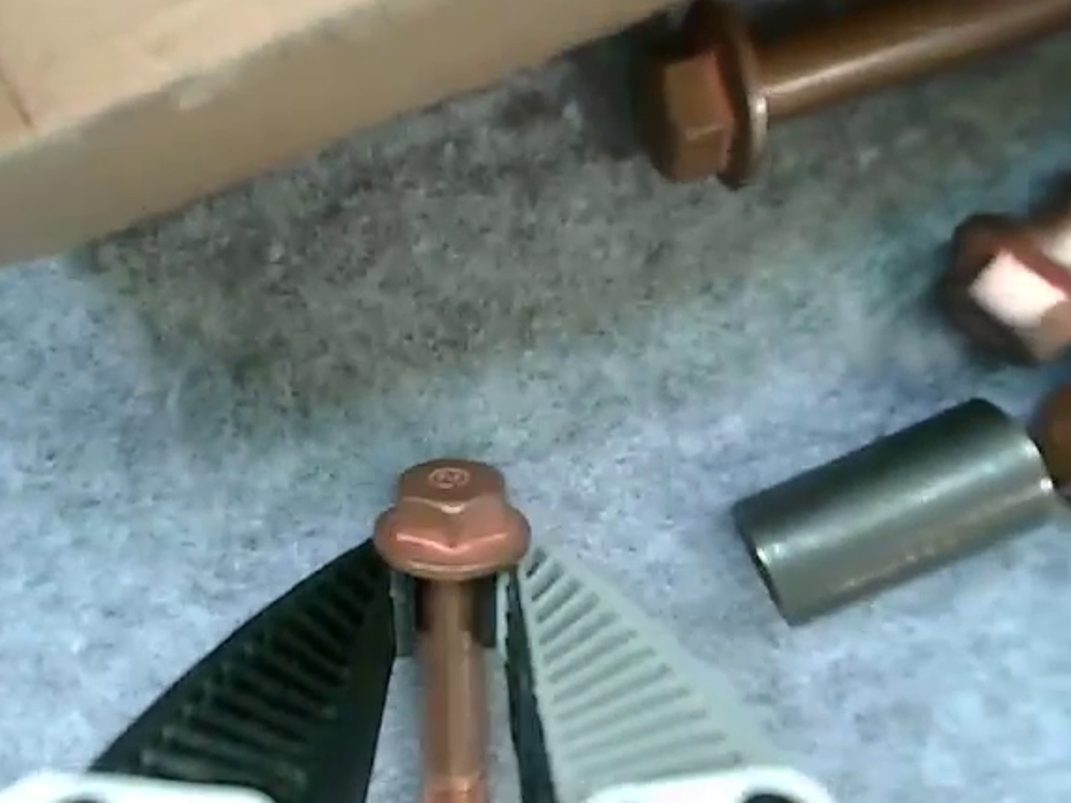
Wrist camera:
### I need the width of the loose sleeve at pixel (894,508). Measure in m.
The real-world width of the loose sleeve at pixel (894,508) is close to 0.017 m.

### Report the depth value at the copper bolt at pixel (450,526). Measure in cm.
The estimated depth of the copper bolt at pixel (450,526) from the camera is 10.0 cm.

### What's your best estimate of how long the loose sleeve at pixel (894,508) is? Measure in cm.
The physical length of the loose sleeve at pixel (894,508) comes to roughly 3.5 cm.

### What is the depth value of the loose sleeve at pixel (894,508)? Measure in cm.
The camera sees the loose sleeve at pixel (894,508) at a depth of 10.0 cm.

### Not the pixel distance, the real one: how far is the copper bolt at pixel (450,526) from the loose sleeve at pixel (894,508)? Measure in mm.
A string stretched from the copper bolt at pixel (450,526) to the loose sleeve at pixel (894,508) would measure 52 mm.

